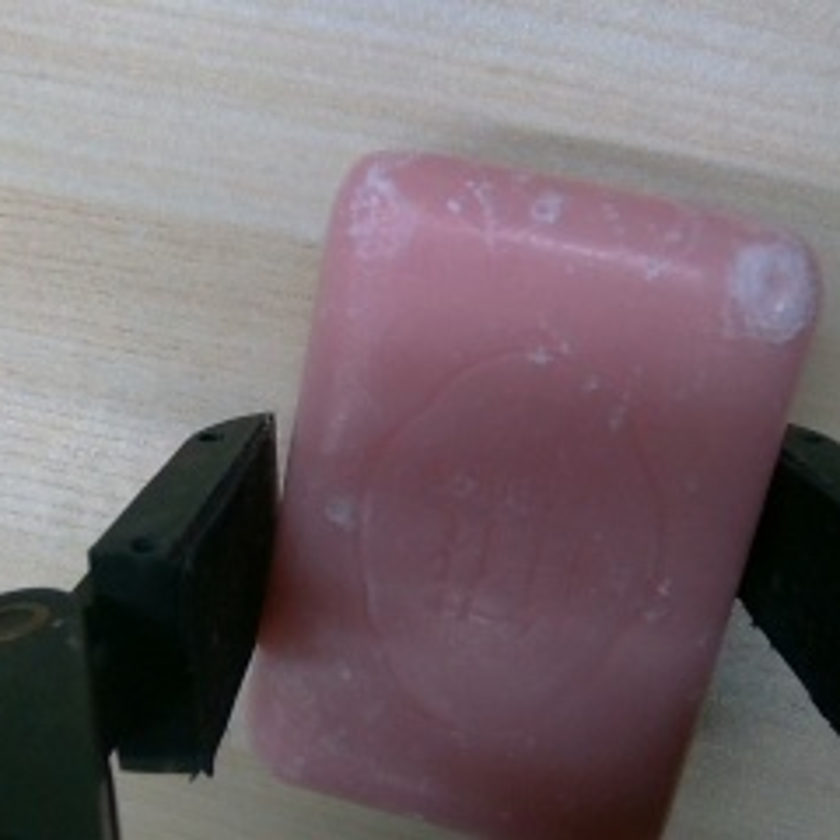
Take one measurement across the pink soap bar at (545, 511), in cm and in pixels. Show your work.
Real size ≈ 4.4 cm
Edges: (290, 455), (745, 556)
Size in the image = √((745 − 290)² + (556 − 455)²) = 466 px
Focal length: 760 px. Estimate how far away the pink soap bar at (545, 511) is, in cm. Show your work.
Distance = focal length × real size ÷ size in the image = 760 × 4.4 ÷ 466 = 7.2 cm
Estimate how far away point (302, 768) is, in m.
0.08
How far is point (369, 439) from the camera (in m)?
0.07
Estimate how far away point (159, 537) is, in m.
0.07
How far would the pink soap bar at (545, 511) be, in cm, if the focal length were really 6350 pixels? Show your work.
Distance = focal length × real size ÷ size in the image = 6350 × 4.4 ÷ 466 = 60.0 cm
